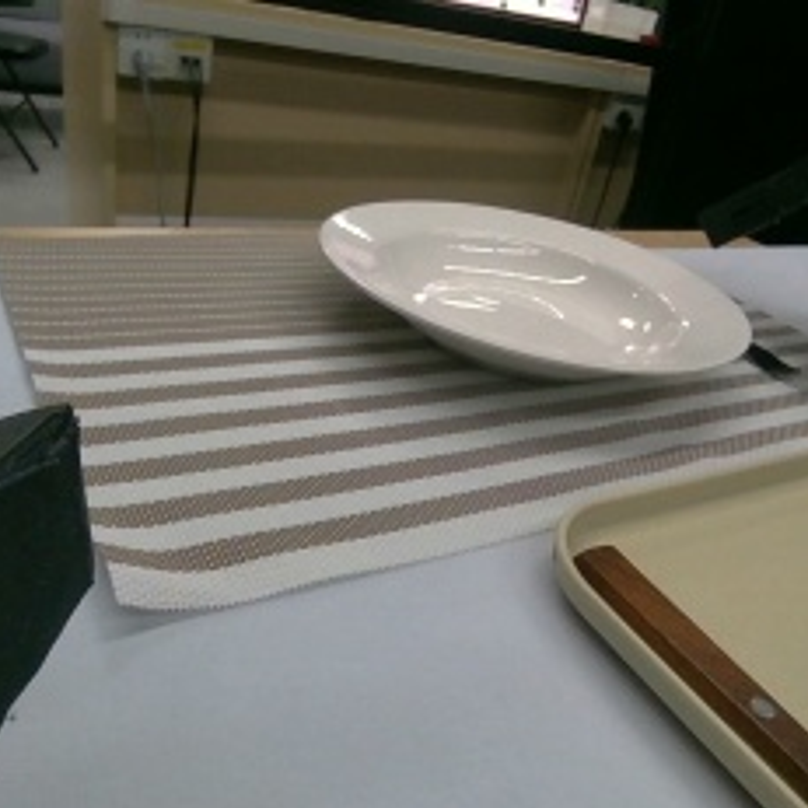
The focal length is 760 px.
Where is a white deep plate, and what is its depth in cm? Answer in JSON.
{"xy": [533, 292], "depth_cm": 42.9}
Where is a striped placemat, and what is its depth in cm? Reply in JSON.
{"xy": [313, 452], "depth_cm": 26.6}
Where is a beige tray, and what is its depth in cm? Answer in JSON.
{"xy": [729, 533], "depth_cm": 26.3}
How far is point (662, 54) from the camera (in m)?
1.518
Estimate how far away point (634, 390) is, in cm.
36.0
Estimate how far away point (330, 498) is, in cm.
24.5
